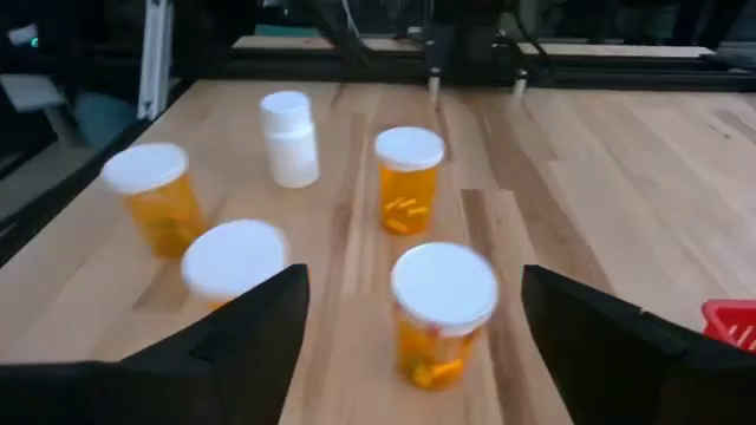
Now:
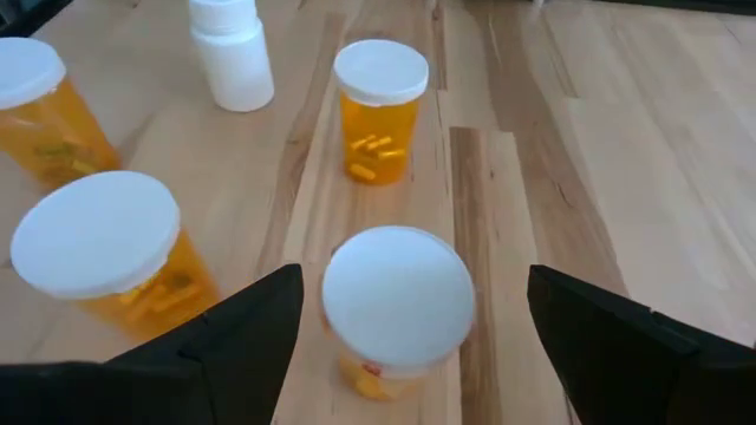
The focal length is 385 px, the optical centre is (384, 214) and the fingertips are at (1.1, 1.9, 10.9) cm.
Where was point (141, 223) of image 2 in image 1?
[262, 253]
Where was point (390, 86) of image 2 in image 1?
[417, 157]
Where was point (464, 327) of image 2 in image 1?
[493, 301]
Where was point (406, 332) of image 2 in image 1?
[453, 305]
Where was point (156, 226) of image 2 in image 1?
[272, 254]
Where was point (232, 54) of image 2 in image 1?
[292, 146]
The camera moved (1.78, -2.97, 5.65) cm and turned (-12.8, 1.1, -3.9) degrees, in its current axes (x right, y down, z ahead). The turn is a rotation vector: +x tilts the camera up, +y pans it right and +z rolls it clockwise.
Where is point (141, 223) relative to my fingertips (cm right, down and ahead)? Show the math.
Match in image 1: (262, 253)
Lens distortion: small
With the camera's turn undone = (262, 253) rotated by (12.8, -1.1, 3.9) degrees = (254, 158)
Shift in x = 254 - 141 = 113 px
Pixels from centre = 254 - 384 = -130 px
Depth = (focal length * move right - pixels from centre * move ahead) / shift = (385 * 1.78 - (-130) * 5.65) / 113 = (685.3 - (-734.5)) / 113 = 1419.8 / 113 = 12.6 cm
Right of the camera = (x - centre x) * depth / focal length = (141 - 384) * 12.6 / 385 = -8.0 cm
Down from the camera = (y - centre y) * depth / focal length = (223 - 214) * 12.6 / 385 = 0.3 cm
Offset = (right, down, depth) - fingertips = (-8.0, 0.3, 12.6) - (1.1, 1.9, 10.9) = (-9.1, -1.6, 1.7) cm
Would closing now pinch that exact spot? no
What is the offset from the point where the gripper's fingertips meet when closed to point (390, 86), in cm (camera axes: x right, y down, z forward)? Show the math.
Match in image 1: (417, 157)
Lens distortion: small
With the camera's turn undone = (417, 157) rotated by (12.8, -1.1, 3.9) degrees = (418, 67)
Shift in x = 418 - 390 = 28 px
Pixels from centre = 418 - 384 = 34 px
Depth = (focal length * move right - pixels from centre * move ahead) / shift = (385 * 1.78 - 34 * 5.65) / 28 = (685.3 - 192.1) / 28 = 493.2 / 28 = 17.6 cm
Right of the camera = (x - centre x) * depth / focal length = (390 - 384) * 17.6 / 385 = 0.3 cm
Down from the camera = (y - centre y) * depth / focal length = (86 - 214) * 17.6 / 385 = -5.9 cm
Offset = (right, down, depth) - fingertips = (0.3, -5.9, 17.6) - (1.1, 1.9, 10.9) = (-0.8, -7.8, 6.7) cm
Would closing now pinch that exact spot? no
